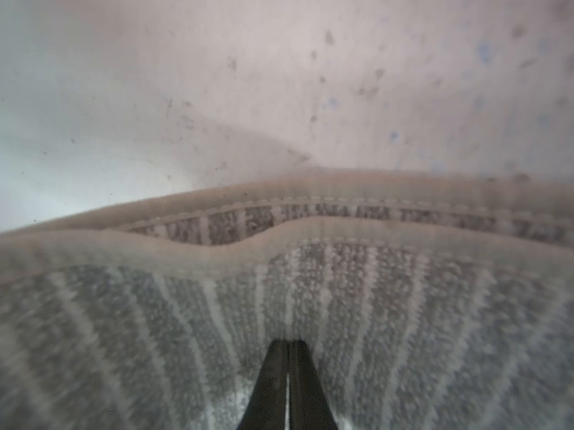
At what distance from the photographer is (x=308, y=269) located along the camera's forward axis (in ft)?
0.27

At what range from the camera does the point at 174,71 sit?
0.09m

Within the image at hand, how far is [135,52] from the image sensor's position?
91mm

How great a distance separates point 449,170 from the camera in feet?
0.20

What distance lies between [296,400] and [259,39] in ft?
0.32

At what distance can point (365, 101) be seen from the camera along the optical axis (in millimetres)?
66

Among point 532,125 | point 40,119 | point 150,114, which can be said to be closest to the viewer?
point 532,125

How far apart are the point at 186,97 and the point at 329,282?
0.08m

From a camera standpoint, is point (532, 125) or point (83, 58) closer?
point (532, 125)

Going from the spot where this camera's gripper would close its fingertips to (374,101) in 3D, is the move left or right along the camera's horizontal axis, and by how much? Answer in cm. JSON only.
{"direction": "right", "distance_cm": 2.2}

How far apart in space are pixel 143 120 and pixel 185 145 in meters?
0.02

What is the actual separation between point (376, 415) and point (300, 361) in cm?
3.8

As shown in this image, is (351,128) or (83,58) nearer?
(351,128)

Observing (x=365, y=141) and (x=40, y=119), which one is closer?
(x=365, y=141)

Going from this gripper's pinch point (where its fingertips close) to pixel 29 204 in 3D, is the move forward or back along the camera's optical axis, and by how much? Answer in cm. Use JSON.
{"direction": "forward", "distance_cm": 5.3}

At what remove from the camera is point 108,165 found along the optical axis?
0.368 feet

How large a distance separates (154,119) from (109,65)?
2.8 centimetres

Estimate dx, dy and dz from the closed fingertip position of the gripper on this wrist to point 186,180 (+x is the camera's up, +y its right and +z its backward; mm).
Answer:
(63, -42, -2)

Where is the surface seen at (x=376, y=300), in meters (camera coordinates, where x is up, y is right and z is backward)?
(-0.026, 0.029, -0.079)

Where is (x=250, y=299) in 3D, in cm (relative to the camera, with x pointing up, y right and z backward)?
(-2.7, -1.3, -8.4)

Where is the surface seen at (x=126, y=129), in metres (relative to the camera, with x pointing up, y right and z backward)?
(0.033, -0.067, -0.102)

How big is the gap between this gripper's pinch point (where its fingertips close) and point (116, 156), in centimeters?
10.9

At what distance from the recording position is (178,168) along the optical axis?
0.10 meters

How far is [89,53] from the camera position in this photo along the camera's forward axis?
0.10 m

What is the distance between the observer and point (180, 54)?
0.275 ft

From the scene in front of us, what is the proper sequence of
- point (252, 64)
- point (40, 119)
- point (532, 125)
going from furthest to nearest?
point (40, 119), point (252, 64), point (532, 125)
